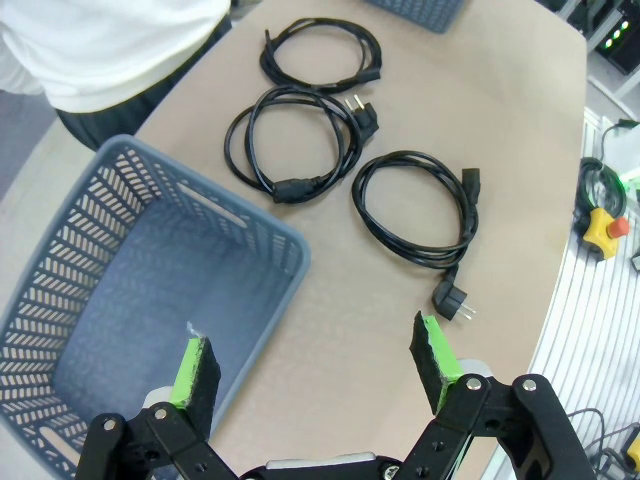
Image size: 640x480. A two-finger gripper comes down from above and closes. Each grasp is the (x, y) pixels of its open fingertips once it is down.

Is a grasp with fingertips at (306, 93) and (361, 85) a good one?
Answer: No

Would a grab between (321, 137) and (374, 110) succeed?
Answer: Yes

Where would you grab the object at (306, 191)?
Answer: [[327, 148], [385, 132]]

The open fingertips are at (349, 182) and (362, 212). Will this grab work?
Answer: No

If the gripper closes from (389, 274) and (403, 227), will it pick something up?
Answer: Yes

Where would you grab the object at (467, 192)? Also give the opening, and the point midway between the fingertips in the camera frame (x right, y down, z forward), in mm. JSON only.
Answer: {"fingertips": [[413, 238], [427, 281]], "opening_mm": 52, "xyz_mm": [114, 16, 412]}

